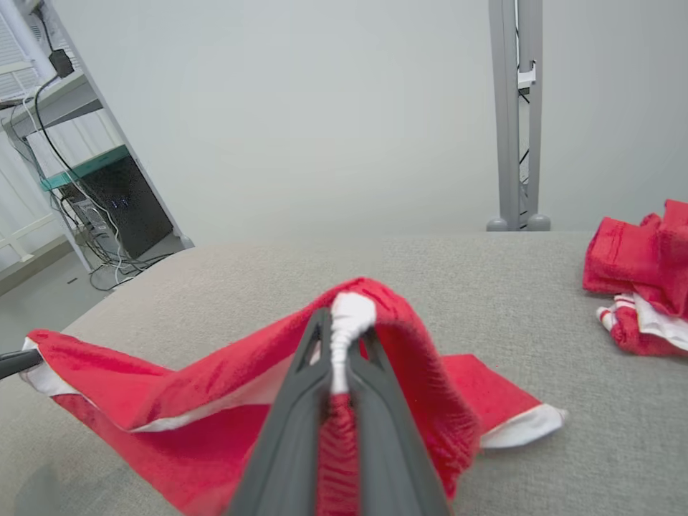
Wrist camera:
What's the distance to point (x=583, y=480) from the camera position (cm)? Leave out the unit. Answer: 18.2
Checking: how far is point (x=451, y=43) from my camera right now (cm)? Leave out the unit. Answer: 54.4
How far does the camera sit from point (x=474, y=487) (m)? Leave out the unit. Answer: 0.193
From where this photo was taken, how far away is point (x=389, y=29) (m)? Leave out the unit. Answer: 0.565
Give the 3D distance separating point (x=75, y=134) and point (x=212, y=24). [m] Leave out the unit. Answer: 1.463
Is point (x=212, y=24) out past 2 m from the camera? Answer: No
